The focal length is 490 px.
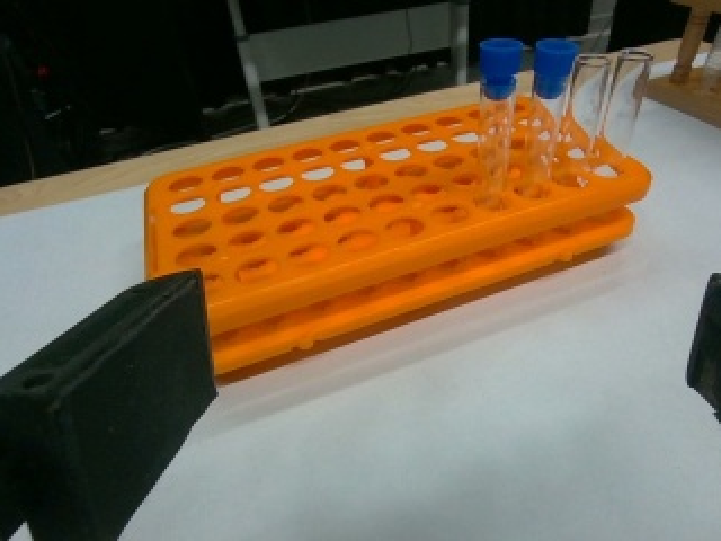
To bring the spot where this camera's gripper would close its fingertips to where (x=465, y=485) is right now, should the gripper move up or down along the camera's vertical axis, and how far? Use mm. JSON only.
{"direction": "down", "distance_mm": 71}

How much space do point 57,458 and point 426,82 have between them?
89.08 inches

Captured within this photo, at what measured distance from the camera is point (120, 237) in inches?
12.84

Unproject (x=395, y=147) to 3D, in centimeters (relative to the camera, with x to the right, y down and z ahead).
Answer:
(2.1, -7.1, 28.2)

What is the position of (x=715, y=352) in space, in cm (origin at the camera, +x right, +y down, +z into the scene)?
(5.9, 1.4, 7.5)

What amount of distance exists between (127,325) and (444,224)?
168mm

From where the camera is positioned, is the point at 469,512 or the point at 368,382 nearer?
the point at 469,512

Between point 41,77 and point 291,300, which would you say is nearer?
point 291,300

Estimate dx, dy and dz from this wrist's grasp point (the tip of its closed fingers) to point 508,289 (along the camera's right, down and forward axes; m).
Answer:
(0.058, 0.002, 0.139)

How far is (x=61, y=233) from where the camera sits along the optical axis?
13.30 inches

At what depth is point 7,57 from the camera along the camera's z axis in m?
1.166

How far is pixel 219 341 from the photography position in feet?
0.696

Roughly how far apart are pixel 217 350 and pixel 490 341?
0.400ft

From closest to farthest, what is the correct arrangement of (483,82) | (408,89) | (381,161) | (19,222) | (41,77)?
(483,82) < (381,161) < (19,222) < (41,77) < (408,89)

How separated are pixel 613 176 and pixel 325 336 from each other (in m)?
0.165

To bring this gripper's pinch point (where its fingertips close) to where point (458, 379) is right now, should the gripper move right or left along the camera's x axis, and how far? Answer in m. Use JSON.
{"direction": "right", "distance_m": 0.024}

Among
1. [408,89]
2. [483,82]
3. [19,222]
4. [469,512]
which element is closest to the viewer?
[469,512]

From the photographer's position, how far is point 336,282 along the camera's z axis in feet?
0.679

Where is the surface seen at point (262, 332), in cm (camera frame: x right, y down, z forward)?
(-4.1, 2.7, 21.4)

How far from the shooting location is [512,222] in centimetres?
22.0

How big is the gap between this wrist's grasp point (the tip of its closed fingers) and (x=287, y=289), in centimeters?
10.3

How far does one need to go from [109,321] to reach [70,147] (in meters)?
1.735

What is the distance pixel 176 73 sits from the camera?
150.4cm

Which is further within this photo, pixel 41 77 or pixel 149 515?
pixel 41 77

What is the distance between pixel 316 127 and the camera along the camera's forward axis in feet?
1.563

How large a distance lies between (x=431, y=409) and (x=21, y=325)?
22.1cm

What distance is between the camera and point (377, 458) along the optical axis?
0.189m
